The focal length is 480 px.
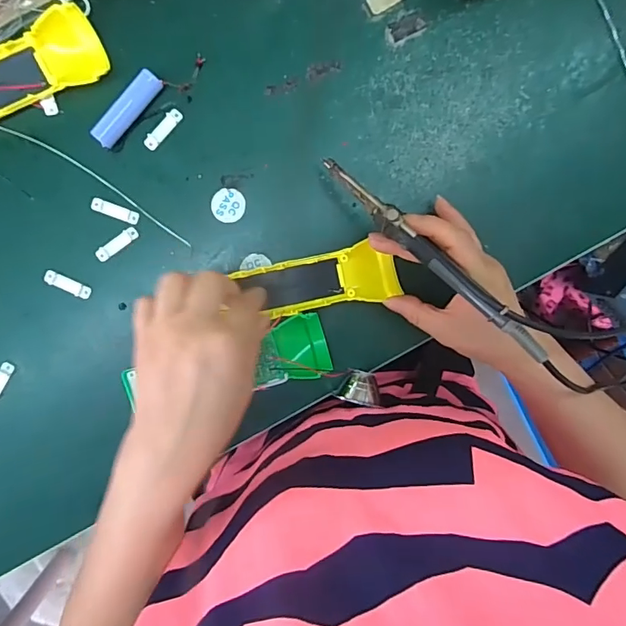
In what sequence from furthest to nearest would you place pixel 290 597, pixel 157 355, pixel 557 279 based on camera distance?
pixel 557 279 → pixel 157 355 → pixel 290 597

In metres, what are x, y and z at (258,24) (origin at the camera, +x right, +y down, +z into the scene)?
(-0.044, -0.231, 0.377)

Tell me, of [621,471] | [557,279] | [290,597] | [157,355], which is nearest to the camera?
[290,597]

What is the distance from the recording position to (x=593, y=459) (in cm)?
37.2

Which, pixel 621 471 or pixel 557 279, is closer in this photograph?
pixel 621 471

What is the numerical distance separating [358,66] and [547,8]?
0.164 m

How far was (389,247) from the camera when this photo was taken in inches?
13.76

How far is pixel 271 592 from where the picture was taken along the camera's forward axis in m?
0.243

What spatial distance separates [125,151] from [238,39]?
0.417 ft

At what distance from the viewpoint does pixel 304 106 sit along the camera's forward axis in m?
0.386

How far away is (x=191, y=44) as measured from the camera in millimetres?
375

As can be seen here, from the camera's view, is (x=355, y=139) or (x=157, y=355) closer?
(x=157, y=355)

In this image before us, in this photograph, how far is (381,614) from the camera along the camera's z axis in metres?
0.227

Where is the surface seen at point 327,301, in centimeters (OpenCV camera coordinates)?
(1.1, -1.0, 39.1)

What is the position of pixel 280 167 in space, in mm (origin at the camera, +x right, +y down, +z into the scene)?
(-26, -119, 388)

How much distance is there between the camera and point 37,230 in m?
0.379

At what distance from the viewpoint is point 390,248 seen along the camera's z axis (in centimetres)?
35.0

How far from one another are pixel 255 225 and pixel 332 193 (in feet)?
0.226

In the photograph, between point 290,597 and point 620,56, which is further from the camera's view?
point 620,56

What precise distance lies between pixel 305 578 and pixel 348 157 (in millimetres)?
303

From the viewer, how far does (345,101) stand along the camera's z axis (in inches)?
15.27

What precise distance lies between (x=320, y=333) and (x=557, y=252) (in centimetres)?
22.0

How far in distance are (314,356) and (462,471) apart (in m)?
0.160
